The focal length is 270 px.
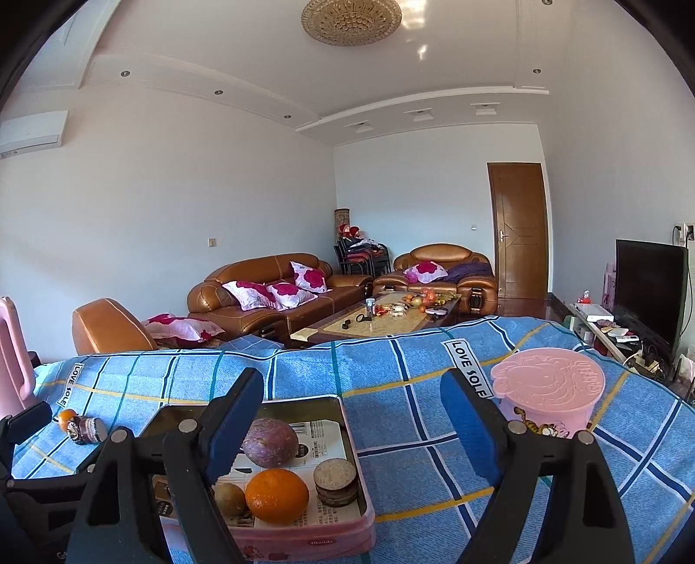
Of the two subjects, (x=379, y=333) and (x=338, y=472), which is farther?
(x=379, y=333)

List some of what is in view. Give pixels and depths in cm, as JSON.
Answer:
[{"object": "purple round fruit", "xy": [269, 443], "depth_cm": 19.1}, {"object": "small brownish fruit", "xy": [229, 499], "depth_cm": 14.7}, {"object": "pink lidded tub", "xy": [548, 393], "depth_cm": 15.0}]

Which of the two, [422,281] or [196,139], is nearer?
[196,139]

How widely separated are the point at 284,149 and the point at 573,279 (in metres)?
4.375

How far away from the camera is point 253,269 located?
275.1 cm

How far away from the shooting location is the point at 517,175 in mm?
3256

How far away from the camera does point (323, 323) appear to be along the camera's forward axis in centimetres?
176.7

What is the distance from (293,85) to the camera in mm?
2372

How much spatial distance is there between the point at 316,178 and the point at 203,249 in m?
2.392

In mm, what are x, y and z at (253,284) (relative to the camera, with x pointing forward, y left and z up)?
(2377, 899, 129)

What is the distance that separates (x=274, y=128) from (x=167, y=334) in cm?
329.7

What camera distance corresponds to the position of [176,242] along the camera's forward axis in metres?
2.166

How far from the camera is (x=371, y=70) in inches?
87.10

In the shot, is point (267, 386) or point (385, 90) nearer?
point (267, 386)

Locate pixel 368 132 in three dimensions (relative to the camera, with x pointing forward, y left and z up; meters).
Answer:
(3.886, -0.301, 2.803)

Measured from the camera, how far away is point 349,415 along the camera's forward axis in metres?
0.270

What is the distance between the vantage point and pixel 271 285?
2.607 meters

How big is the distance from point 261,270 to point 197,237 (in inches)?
31.82
